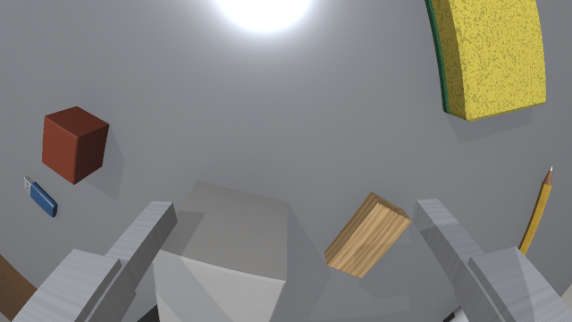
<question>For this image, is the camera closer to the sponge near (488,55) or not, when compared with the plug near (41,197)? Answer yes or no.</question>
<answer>yes</answer>
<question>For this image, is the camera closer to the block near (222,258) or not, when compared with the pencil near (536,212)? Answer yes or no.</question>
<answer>yes</answer>
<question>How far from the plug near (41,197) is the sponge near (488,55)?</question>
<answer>about 322 mm</answer>
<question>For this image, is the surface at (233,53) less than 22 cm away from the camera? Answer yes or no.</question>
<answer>yes</answer>
